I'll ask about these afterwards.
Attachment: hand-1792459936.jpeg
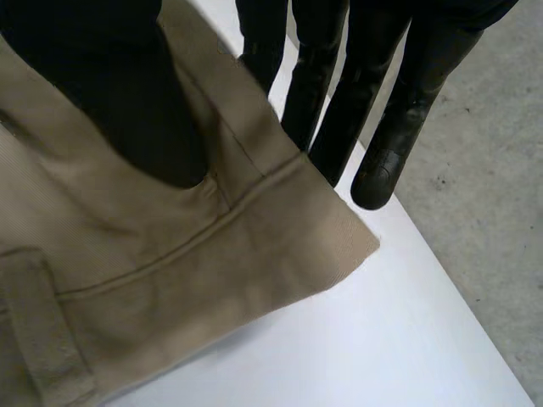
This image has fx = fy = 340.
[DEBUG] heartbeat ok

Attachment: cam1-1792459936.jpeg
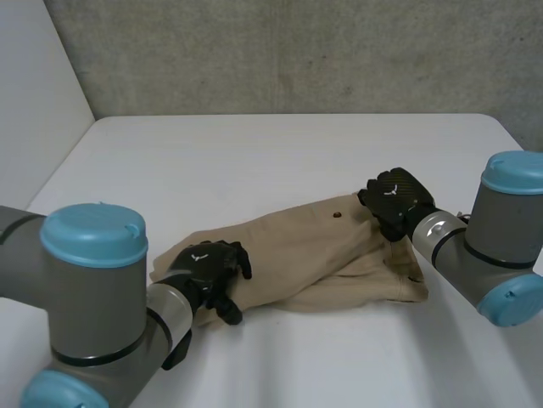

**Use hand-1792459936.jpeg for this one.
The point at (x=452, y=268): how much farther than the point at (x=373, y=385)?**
Depth-wise, the point at (x=452, y=268) exceeds the point at (x=373, y=385) by 12 in.

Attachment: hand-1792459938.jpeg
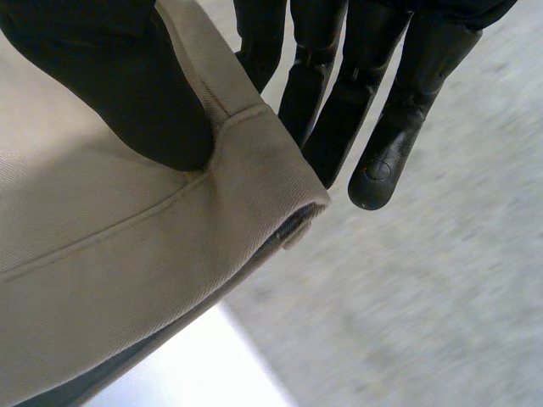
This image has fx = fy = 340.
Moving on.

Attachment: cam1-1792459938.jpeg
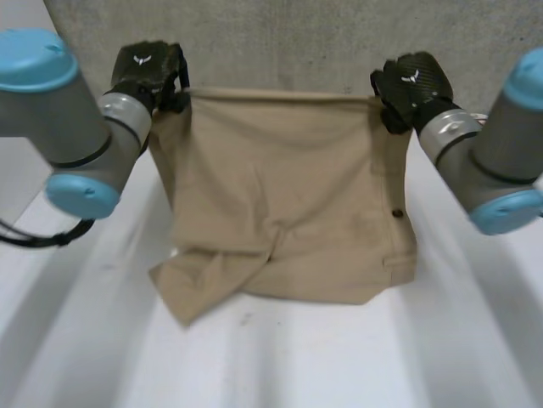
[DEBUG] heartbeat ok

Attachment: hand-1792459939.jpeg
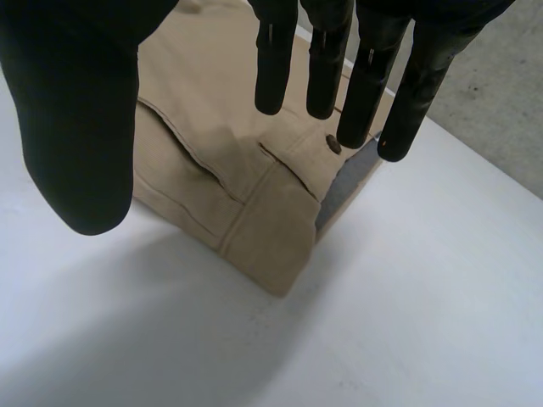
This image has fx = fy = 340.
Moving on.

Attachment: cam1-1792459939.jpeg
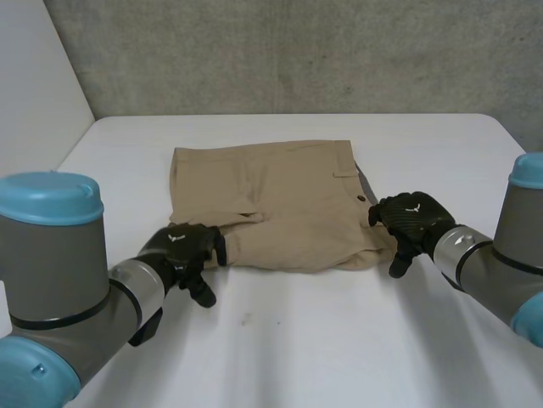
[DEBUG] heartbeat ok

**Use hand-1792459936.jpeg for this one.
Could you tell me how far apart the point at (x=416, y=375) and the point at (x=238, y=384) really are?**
As the crow flies, the point at (x=416, y=375) to the point at (x=238, y=384) is 8 in.

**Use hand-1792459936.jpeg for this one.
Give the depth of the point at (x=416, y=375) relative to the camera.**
The camera's distance to the point at (x=416, y=375) comes out to 11 in.

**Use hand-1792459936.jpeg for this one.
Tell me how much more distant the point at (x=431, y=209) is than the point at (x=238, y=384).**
Along the optical axis, the point at (x=431, y=209) is offset behind the point at (x=238, y=384) by 16 in.

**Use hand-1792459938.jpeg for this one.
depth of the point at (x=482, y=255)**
In camera coordinates, the point at (x=482, y=255) has a depth of 19 in.

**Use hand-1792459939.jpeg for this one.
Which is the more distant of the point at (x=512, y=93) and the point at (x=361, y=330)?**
Measured from the camera, the farther of the point at (x=512, y=93) and the point at (x=361, y=330) is the point at (x=512, y=93).

